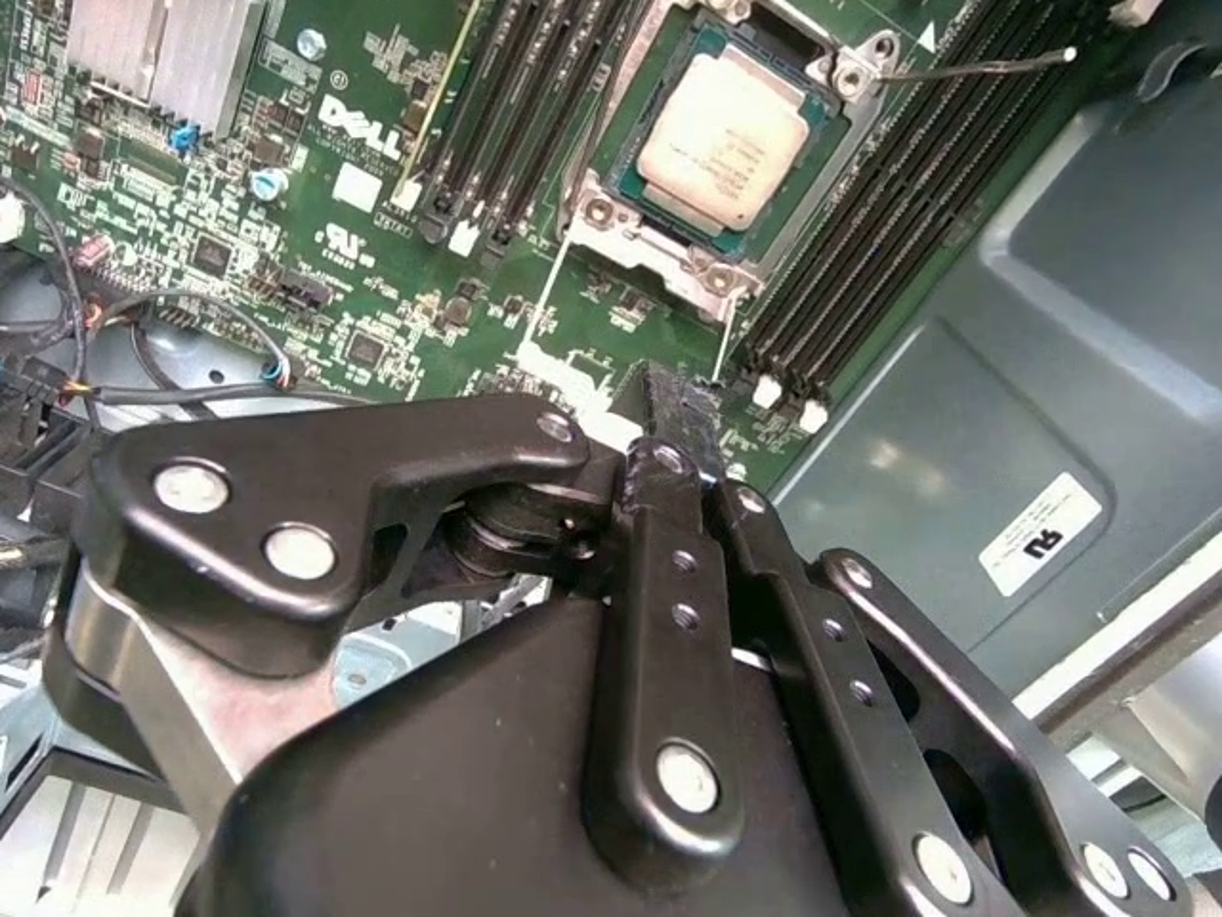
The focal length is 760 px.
> Toward the white label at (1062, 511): must the green motherboard at (371, 172) shift left or right in the frame?
Right.
> Compared with 2.8 centimetres, is the white label narrower? Answer yes or no.
Yes.
> With respect to the picture, does the white label head down or up to reach the green motherboard at (371, 172)?
Up.
